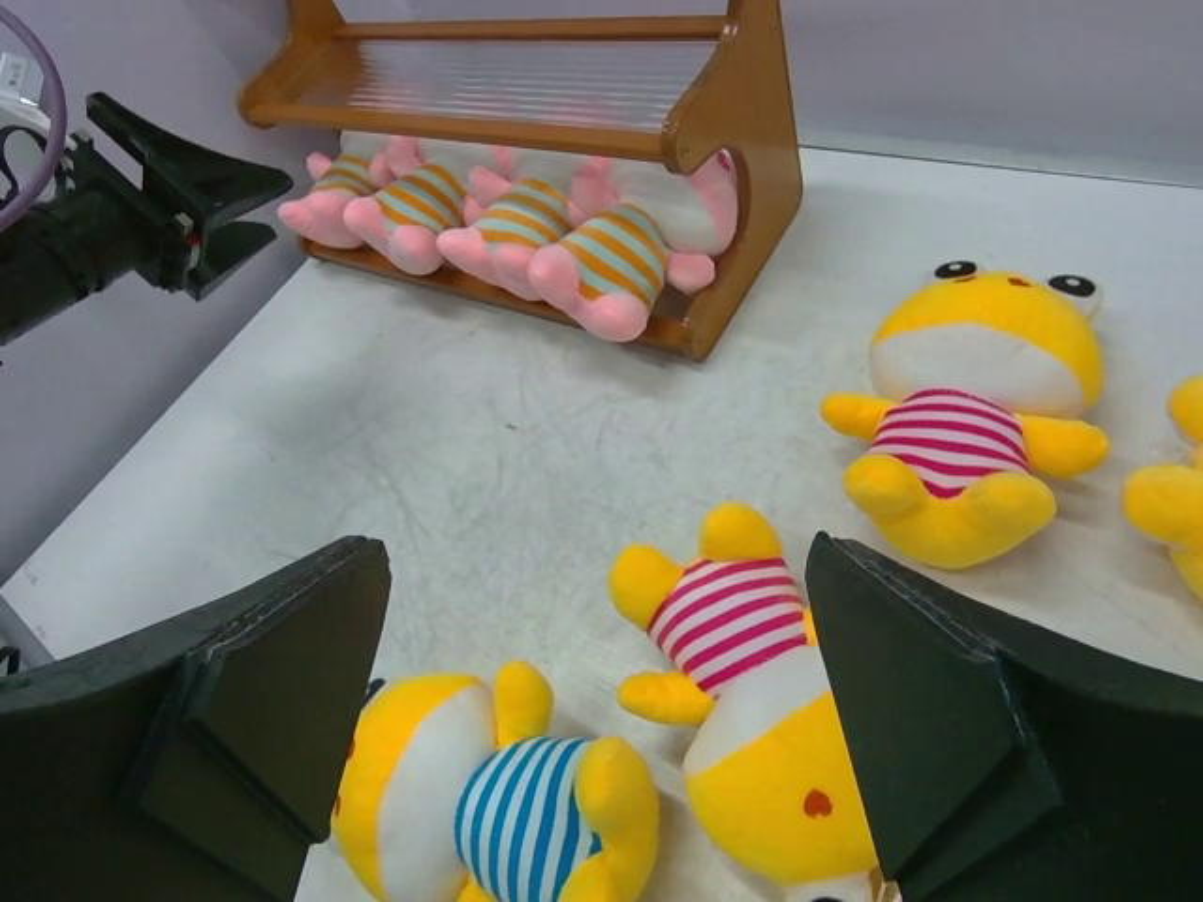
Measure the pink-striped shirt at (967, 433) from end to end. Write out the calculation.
Real size ≈ 6.5 cm
Opposite edges: (894, 457), (1016, 418)
Size in pixels = sqrt((1016 - 894)^2 + (457 - 418)^2) = 128 px
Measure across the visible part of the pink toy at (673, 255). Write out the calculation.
Real size ≈ 9.0 cm
Opposite edges: (609, 207), (710, 283)
Size in pixels = sqrt((710 - 609)^2 + (283 - 207)^2) = 126 px
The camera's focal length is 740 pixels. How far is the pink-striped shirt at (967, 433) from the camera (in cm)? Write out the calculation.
Distance from the camera = focal length * real size / size in pixels = 740 * 6.5 / 128 = 37.6 cm
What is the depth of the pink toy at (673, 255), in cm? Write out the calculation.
Distance from the camera = focal length * real size / size in pixels = 740 * 9.0 / 126 = 52.9 cm
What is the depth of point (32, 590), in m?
0.661
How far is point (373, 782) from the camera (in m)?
0.360
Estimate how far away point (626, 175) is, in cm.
52.8
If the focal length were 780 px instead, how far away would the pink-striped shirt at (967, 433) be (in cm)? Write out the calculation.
Distance from the camera = focal length * real size / size in pixels = 780 * 6.5 / 128 = 39.6 cm
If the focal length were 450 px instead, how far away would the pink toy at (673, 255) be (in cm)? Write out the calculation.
Distance from the camera = focal length * real size / size in pixels = 450 * 9.0 / 126 = 32.1 cm
